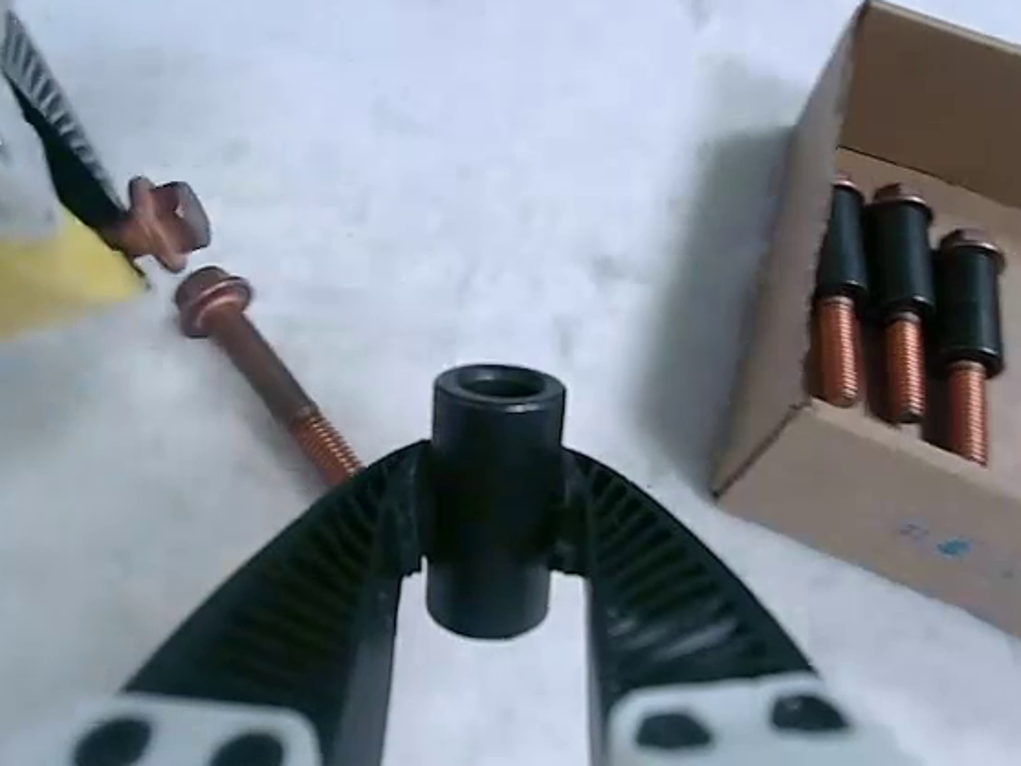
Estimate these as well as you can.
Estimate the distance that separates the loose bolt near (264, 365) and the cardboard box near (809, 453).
The segment joining the loose bolt near (264, 365) and the cardboard box near (809, 453) has a length of 12.6 centimeters.

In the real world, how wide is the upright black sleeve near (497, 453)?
Width-wise, the upright black sleeve near (497, 453) comes in at 2.4 centimeters.

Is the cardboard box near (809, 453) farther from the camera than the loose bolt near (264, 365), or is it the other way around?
Given the cardboard box near (809, 453) and the loose bolt near (264, 365), the farther one from the lens is the loose bolt.

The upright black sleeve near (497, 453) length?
The physical length of the upright black sleeve near (497, 453) comes to roughly 4.2 centimeters.

